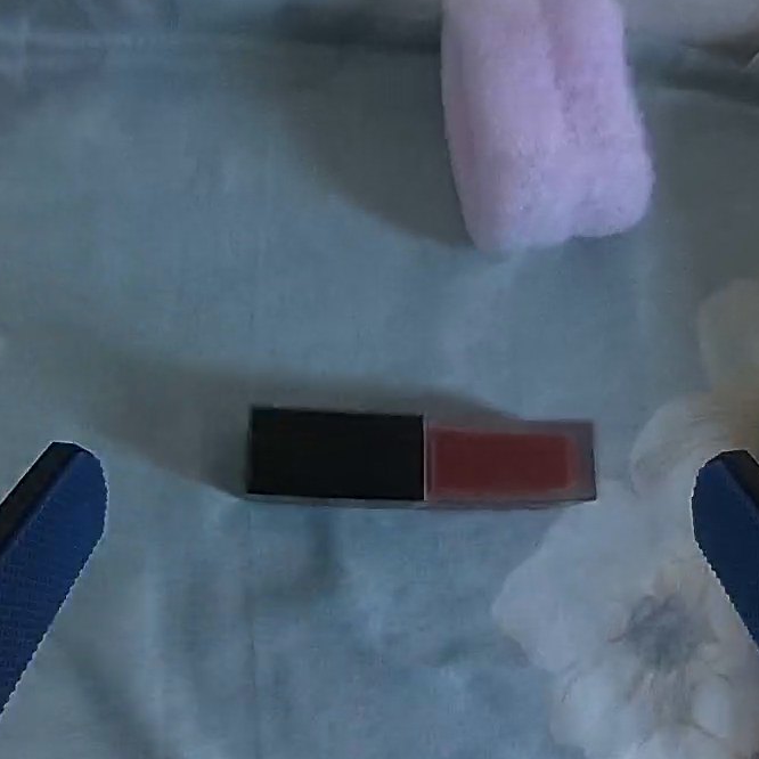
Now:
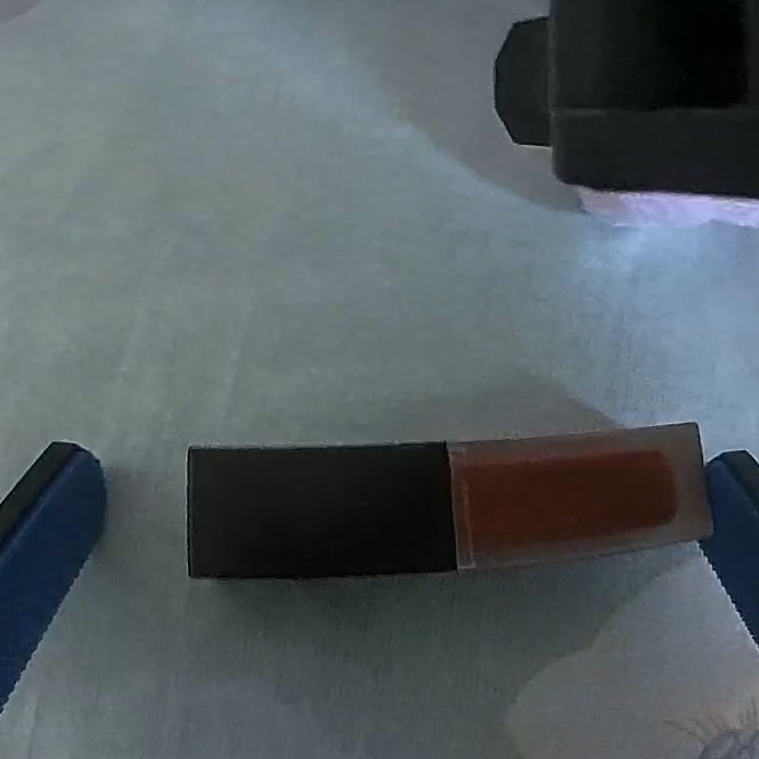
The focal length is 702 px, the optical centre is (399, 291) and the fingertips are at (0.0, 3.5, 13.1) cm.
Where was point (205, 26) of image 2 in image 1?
[155, 127]
